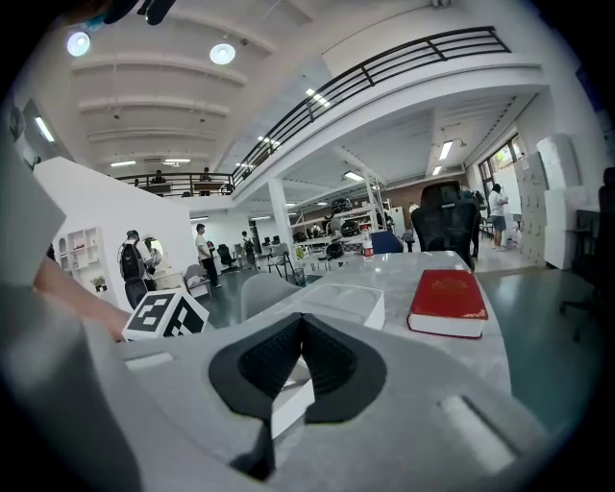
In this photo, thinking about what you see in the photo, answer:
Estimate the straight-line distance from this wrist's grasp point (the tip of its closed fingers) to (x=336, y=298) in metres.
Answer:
0.276

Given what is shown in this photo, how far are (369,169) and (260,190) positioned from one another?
3318mm

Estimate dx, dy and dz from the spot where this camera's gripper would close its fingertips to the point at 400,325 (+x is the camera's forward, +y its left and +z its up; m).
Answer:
(0.184, -0.239, -0.145)

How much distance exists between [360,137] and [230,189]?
4688 mm

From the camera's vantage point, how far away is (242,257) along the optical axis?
17.402 feet

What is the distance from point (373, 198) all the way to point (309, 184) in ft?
9.989

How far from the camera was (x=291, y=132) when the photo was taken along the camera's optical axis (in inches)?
111.68

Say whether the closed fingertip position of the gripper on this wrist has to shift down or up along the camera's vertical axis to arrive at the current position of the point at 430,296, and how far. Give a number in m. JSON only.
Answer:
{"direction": "down", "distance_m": 0.080}

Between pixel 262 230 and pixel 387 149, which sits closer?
pixel 387 149

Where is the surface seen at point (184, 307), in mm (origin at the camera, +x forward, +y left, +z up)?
(127, 135, -70)

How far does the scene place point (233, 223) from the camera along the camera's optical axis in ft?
17.115

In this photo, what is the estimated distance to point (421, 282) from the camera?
0.370 metres

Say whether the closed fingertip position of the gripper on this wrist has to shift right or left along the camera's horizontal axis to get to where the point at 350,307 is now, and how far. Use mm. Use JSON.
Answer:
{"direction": "right", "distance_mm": 107}

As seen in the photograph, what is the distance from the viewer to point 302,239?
342.2 centimetres

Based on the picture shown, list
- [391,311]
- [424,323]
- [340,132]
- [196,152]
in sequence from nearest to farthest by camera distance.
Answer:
[424,323], [391,311], [340,132], [196,152]

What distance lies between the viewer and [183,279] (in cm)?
225.4

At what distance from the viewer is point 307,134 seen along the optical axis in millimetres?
2180

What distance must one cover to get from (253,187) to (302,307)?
159.75 inches

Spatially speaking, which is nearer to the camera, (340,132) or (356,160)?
(340,132)

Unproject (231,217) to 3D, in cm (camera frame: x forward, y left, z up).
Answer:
(516.6, 281.6, 101.7)

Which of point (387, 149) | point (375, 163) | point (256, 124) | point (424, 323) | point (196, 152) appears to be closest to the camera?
point (424, 323)

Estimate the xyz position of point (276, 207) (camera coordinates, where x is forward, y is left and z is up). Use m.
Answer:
(3.254, 0.658, 0.856)

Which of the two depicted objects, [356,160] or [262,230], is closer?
[356,160]

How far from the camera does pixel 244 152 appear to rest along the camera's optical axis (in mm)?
5648

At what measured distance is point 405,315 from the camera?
0.316m

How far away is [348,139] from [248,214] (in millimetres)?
4564

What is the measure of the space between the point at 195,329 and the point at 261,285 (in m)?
0.680
